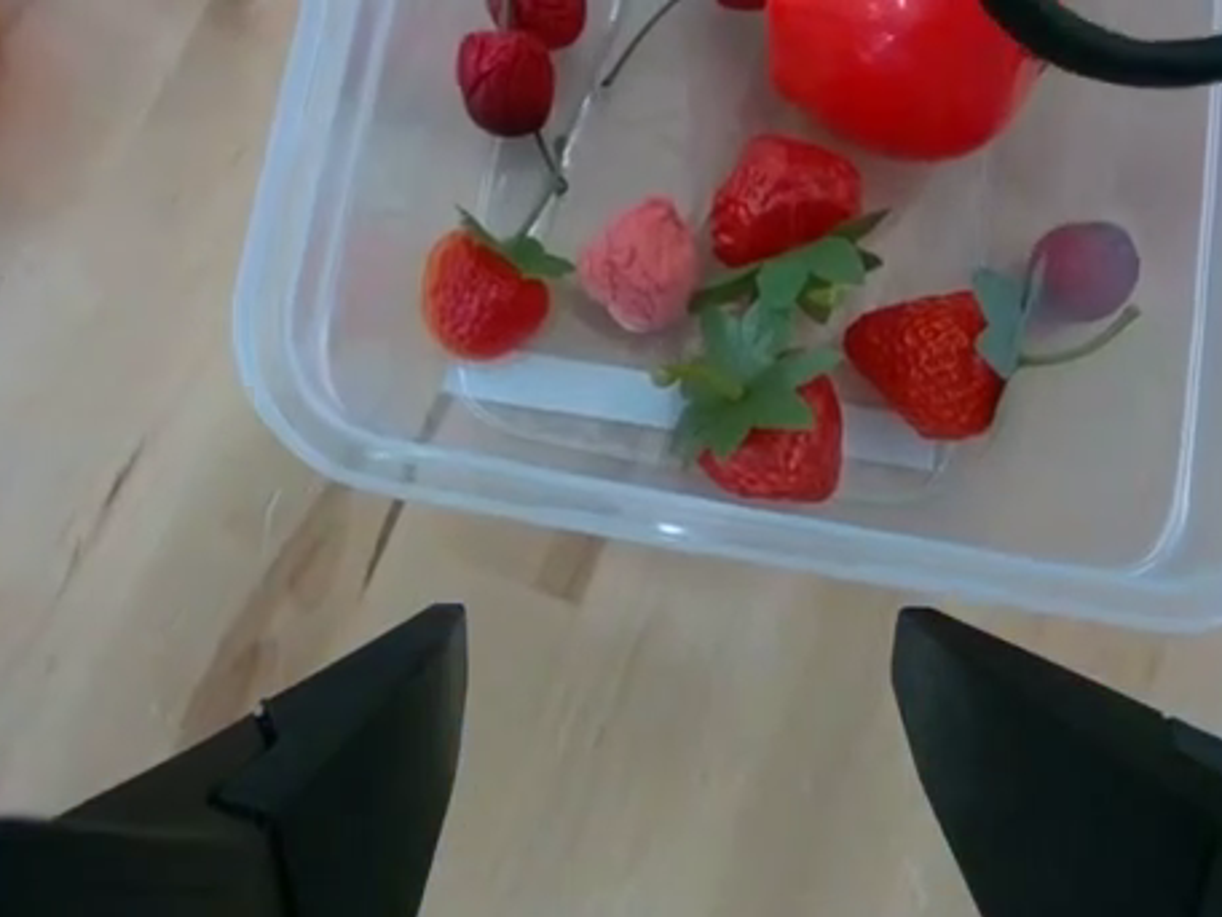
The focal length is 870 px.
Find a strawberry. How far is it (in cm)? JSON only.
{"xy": [786, 202], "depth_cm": 18.0}
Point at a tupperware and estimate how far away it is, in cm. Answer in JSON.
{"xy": [1113, 513], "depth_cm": 20.8}
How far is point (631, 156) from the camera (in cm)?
20.2
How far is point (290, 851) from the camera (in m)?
0.059
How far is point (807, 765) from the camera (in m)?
0.192
